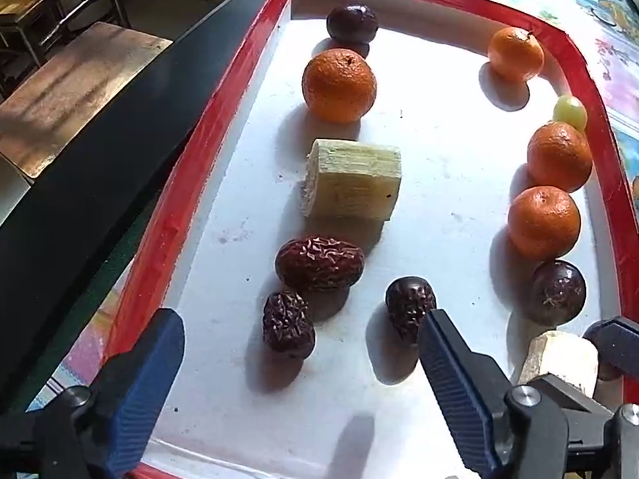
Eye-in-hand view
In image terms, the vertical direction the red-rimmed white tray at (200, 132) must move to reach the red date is down.
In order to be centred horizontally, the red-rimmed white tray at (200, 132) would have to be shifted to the right.
